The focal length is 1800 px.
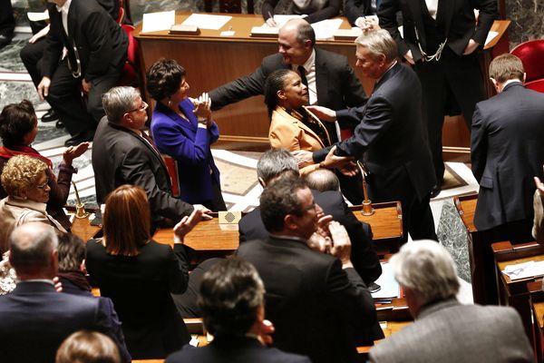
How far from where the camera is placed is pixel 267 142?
1581cm

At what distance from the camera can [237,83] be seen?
12.2m

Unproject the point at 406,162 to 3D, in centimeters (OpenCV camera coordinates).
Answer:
(81, -11, 1080)

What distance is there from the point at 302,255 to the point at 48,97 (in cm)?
979

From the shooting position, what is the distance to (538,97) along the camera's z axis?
9.77 m

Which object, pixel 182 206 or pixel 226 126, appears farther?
pixel 226 126

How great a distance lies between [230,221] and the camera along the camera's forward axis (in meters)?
10.4

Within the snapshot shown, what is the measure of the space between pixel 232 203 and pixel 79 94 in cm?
282

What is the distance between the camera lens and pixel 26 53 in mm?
17047

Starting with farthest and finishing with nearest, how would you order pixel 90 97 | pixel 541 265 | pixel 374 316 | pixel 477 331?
pixel 90 97 > pixel 541 265 > pixel 374 316 > pixel 477 331

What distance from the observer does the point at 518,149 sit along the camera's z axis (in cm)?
983

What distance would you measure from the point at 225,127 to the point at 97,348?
10468 mm

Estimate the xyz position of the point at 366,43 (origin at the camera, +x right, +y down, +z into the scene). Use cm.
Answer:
(55, -80, 1037)

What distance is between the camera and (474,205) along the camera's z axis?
1068 cm

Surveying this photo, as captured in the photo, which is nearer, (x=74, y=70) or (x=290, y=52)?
(x=290, y=52)

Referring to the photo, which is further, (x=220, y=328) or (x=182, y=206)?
(x=182, y=206)

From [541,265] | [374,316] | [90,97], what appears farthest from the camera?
[90,97]

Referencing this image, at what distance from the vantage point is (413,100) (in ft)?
34.6

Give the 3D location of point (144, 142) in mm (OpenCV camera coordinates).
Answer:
(-730, -221, 10320)

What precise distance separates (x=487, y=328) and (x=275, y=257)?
4.22 feet

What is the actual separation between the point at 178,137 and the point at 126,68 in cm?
516

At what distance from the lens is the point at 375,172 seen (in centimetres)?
1091

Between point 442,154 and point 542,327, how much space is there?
578 cm
